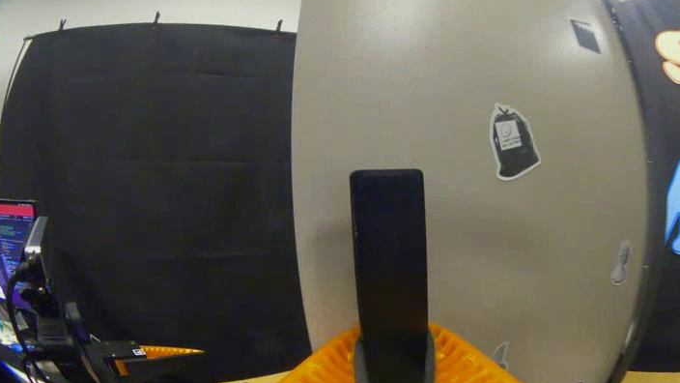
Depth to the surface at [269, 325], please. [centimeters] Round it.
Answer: 80
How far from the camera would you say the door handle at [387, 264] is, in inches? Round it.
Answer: 5
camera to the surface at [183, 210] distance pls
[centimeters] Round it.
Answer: 73
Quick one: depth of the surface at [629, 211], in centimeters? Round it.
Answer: 19
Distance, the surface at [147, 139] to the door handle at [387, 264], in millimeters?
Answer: 814
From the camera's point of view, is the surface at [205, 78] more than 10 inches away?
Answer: yes
